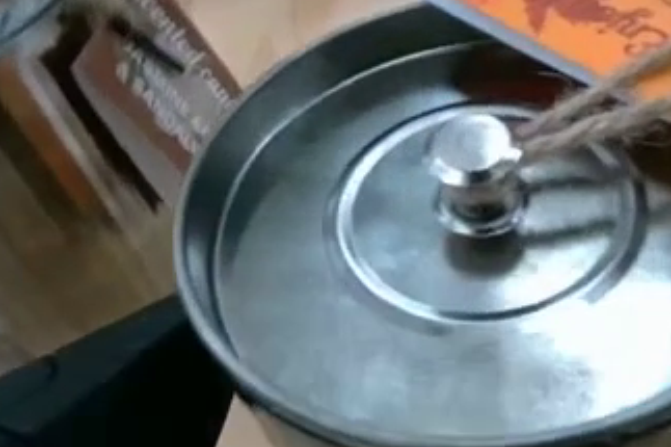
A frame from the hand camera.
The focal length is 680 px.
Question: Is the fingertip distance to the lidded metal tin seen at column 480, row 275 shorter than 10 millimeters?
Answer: no

